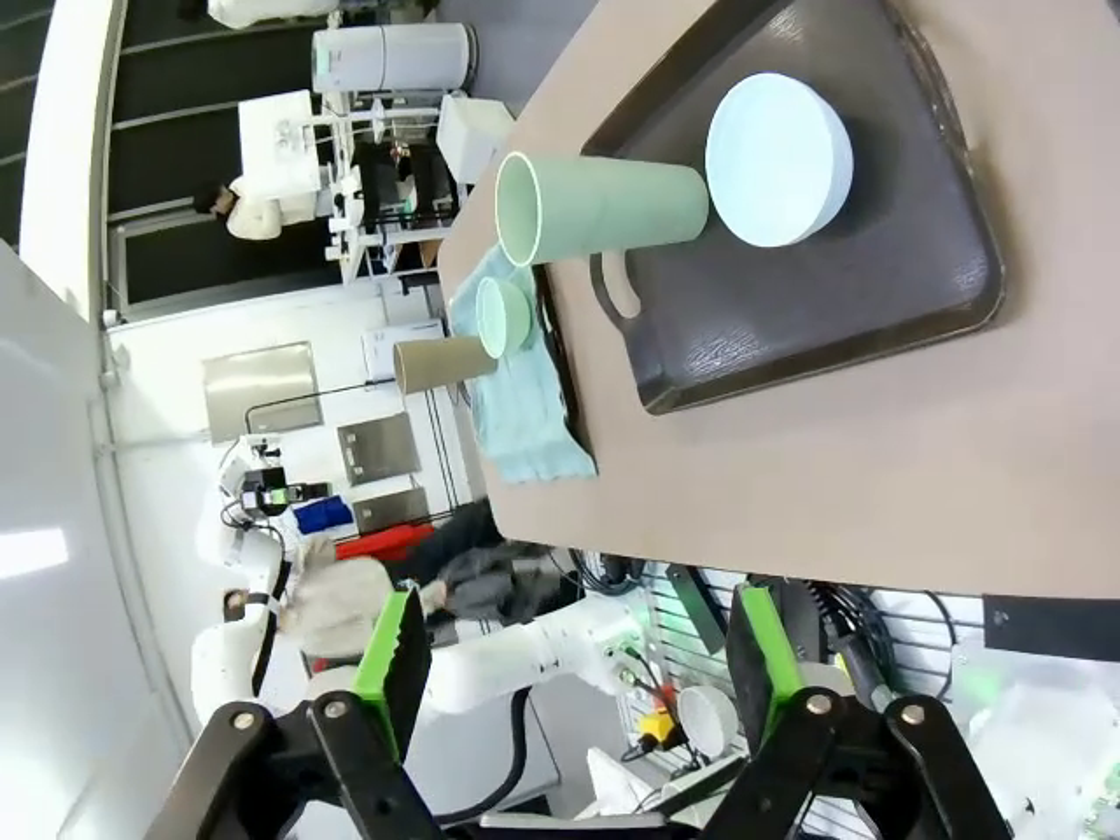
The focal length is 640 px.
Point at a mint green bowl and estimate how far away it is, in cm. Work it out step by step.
Location: (503, 314)
Edge pixels: (504, 280), (504, 354)
Size in the image = 354 - 280 = 74 px
Real size ≈ 9.8 cm
Depth = focal length * real size / size in the image = 640 * 9.8 / 74 = 84.8 cm
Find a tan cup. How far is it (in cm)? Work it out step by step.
Location: (426, 366)
Edge pixels: (438, 340), (449, 384)
Size in the image = sqrt((449 - 438)^2 + (384 - 340)^2) = 45 px
Real size ≈ 7.2 cm
Depth = focal length * real size / size in the image = 640 * 7.2 / 45 = 102.4 cm
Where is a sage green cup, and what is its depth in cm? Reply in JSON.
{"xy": [562, 209], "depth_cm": 42.5}
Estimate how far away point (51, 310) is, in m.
2.94
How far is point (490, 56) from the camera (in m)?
2.96
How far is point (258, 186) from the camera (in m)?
3.04
